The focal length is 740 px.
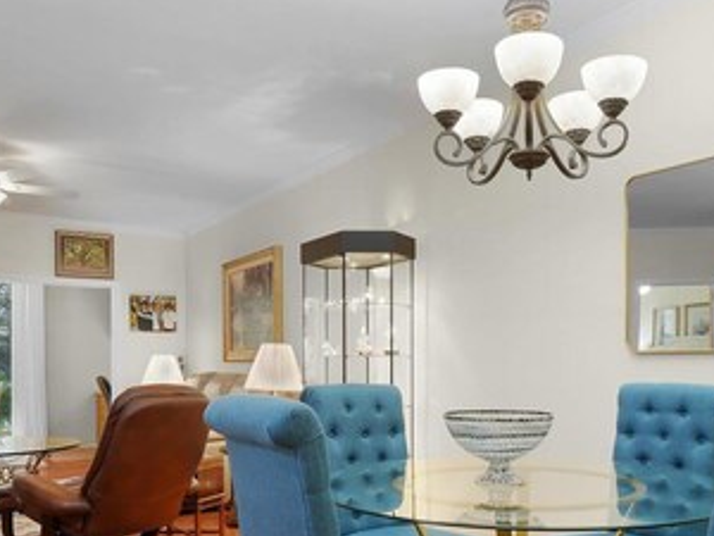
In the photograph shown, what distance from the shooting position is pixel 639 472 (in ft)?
8.02

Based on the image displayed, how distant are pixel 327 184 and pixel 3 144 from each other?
2.21m

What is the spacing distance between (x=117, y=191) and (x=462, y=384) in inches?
153

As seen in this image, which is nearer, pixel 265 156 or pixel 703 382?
pixel 703 382

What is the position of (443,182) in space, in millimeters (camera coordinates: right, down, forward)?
(511, -475, 4404)

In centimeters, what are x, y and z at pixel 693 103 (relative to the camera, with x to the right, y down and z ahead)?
(133, -63, 299)

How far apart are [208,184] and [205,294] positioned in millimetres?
1805

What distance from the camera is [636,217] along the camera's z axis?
314 centimetres

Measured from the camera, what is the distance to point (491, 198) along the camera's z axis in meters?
4.00

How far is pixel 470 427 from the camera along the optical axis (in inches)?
85.9

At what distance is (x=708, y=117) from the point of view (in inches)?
115

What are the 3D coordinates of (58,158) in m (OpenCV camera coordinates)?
(-2.15, -0.76, 5.65)

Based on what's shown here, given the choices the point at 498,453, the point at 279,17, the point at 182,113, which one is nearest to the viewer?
the point at 498,453

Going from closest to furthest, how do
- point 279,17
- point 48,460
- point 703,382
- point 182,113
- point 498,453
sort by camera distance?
point 498,453, point 703,382, point 279,17, point 182,113, point 48,460

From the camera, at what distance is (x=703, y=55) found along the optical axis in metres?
2.99

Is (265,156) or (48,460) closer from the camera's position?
(265,156)

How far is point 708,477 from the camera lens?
2.32m

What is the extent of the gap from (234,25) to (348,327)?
7.55 feet

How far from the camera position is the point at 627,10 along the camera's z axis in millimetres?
3307

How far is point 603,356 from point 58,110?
3452mm

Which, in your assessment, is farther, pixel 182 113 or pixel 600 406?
pixel 182 113

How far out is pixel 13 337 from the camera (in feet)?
26.8

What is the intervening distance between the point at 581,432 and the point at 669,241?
92cm
